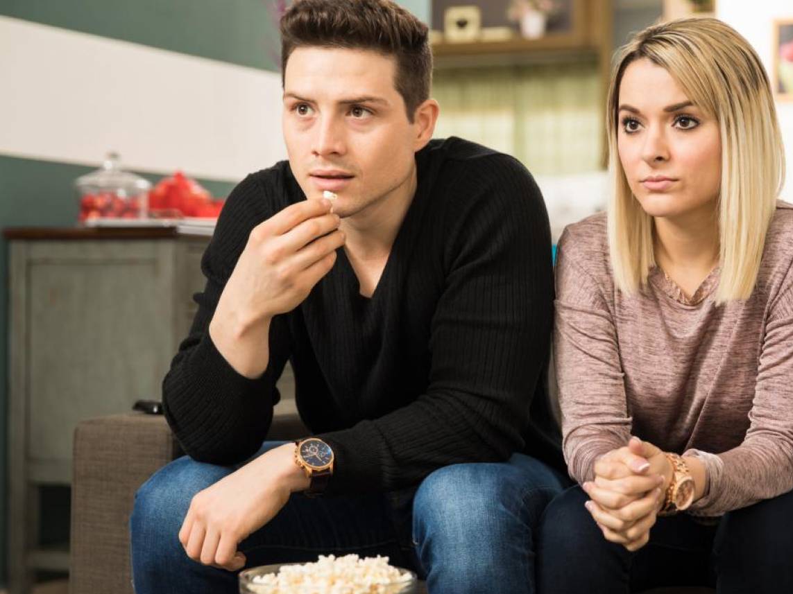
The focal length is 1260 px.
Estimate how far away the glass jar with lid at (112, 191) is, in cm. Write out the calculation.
Endpoints: (74, 185), (151, 185)
Real span ≈ 18.5 cm
Span in the image = 151 − 74 = 77 px
Distance from the camera = focal length × real span ÷ span in the image = 1260 × 18.5 ÷ 77 = 302.7 cm
